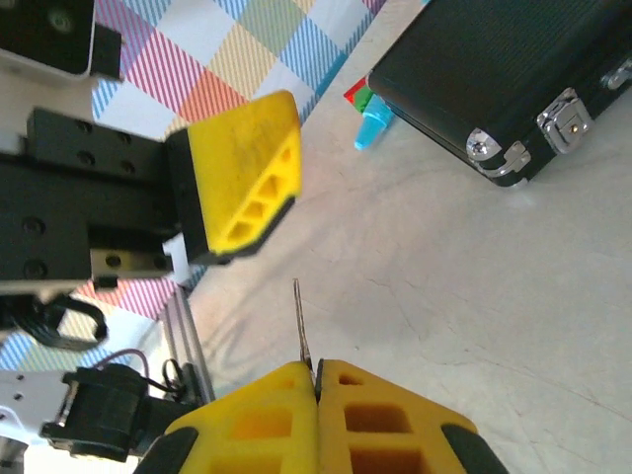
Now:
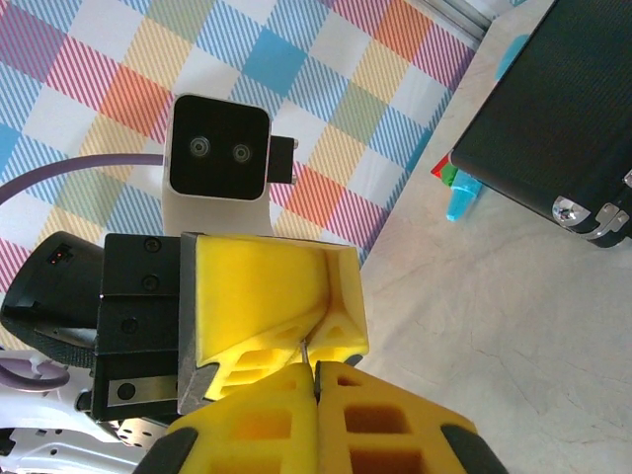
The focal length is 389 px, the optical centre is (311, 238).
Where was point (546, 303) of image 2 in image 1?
[440, 237]
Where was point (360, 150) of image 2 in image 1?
[270, 62]
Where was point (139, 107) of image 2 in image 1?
out of view
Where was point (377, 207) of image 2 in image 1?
hidden
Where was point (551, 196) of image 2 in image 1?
[467, 127]
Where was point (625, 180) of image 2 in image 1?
[537, 120]
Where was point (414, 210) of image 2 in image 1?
[320, 136]
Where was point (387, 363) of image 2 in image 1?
[278, 289]
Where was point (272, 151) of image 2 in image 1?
moved
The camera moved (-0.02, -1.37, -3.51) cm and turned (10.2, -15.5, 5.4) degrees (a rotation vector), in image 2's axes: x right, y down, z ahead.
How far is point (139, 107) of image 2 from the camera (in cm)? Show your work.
Match in image 1: out of view, so can't triangulate
Depth: about 65.0 cm
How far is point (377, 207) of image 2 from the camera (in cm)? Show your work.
Match in image 1: hidden, so can't triangulate
Depth: about 75.7 cm
